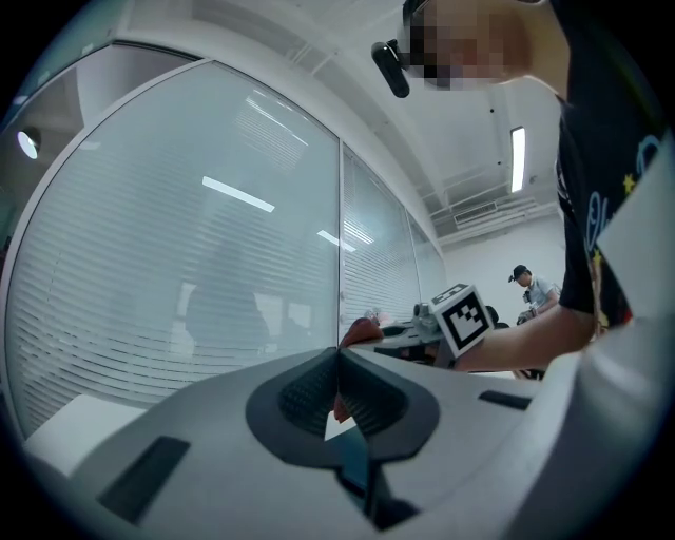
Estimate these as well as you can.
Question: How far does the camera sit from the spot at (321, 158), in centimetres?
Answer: About 79.3 cm.

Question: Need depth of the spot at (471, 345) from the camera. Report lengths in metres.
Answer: About 0.149 m.

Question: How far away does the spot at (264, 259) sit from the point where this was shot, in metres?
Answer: About 0.461 m.

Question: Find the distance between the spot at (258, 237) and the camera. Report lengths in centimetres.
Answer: About 46.2 cm.

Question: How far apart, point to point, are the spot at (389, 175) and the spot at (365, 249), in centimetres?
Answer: About 135.9 cm.

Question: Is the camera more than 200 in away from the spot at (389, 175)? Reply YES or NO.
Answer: NO.

